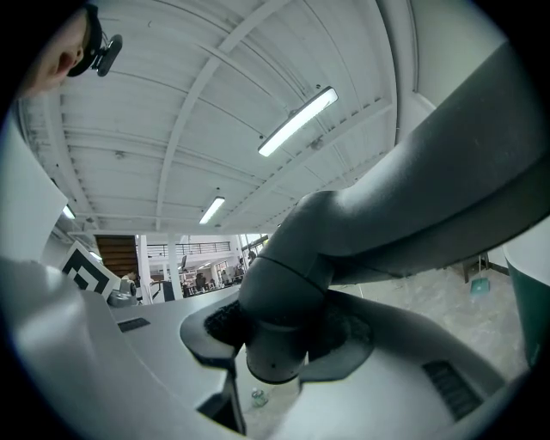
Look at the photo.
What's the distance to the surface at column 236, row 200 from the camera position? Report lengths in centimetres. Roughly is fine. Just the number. 321
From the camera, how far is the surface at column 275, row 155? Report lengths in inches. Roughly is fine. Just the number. 86
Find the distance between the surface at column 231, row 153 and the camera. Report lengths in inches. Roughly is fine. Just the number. 74
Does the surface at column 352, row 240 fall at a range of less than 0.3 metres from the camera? yep
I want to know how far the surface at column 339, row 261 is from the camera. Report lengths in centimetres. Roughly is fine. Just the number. 11
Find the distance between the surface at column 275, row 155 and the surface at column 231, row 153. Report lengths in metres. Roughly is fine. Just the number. 0.77
